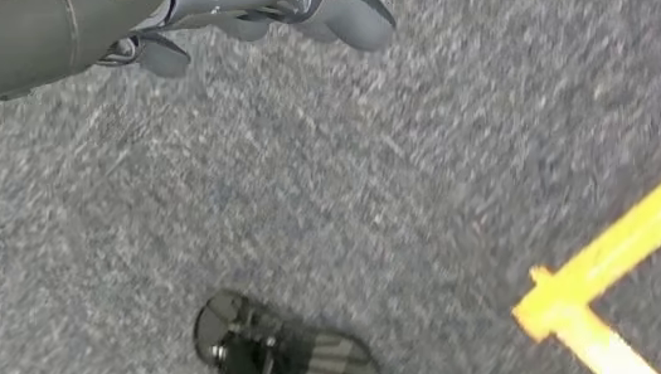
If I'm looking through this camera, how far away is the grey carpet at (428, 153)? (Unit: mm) Around 500 mm
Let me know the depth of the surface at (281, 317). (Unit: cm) Around 51.9 cm
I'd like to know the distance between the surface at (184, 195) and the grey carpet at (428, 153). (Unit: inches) Around 9.4 in
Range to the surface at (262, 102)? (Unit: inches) Around 20.6 in
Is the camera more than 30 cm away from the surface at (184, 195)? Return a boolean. True
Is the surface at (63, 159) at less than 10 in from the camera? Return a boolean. False
